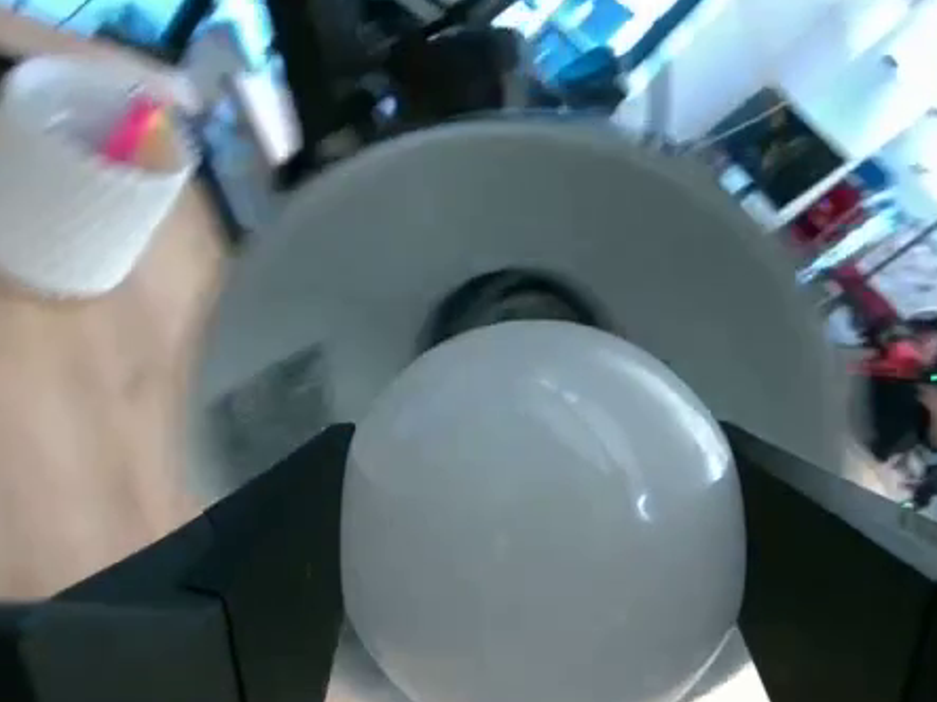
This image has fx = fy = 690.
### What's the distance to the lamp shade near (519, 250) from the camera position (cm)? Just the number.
16.1

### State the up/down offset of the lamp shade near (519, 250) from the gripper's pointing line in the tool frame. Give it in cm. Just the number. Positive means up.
1.8

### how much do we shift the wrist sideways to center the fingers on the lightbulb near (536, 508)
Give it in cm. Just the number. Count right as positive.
-0.3

